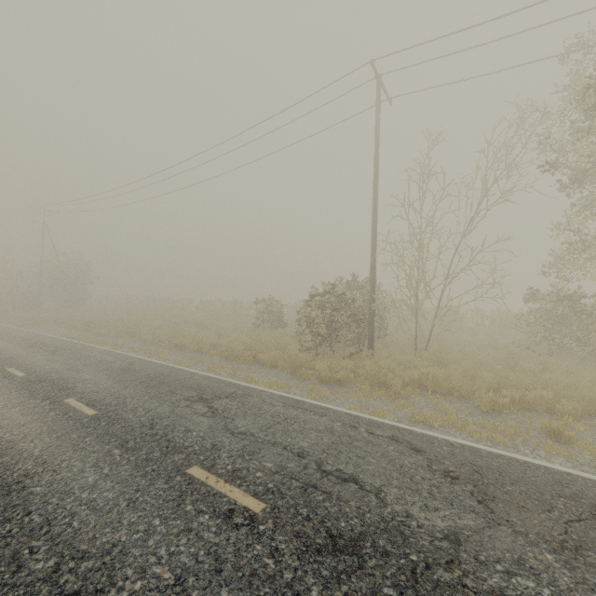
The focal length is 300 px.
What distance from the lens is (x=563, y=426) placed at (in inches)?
263

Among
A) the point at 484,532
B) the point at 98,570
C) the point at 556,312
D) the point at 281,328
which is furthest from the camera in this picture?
the point at 281,328

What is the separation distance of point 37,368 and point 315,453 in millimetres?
10612

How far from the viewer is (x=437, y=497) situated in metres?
4.10

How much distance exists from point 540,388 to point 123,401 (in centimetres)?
1107

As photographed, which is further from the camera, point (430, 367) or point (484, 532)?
point (430, 367)

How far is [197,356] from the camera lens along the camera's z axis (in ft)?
43.2

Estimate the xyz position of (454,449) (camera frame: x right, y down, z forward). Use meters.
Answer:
(2.87, 2.76, 5.44)

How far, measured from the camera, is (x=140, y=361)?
11508 mm

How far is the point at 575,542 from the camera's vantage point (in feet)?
11.2

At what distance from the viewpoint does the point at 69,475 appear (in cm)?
457

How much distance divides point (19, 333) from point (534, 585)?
24.0m

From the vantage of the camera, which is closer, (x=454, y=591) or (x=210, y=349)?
(x=454, y=591)

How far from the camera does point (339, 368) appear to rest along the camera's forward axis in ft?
34.1

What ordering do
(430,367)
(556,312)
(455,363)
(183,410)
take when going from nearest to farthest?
1. (183,410)
2. (430,367)
3. (455,363)
4. (556,312)

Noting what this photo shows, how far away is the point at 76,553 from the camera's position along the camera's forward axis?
10.7ft

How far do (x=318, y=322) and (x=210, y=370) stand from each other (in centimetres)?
450

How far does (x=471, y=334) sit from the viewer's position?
53.6 feet

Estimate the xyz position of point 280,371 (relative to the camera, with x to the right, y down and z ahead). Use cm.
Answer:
(-63, 268, 1094)

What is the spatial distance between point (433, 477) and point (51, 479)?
5787 millimetres

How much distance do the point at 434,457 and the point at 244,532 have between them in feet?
11.1
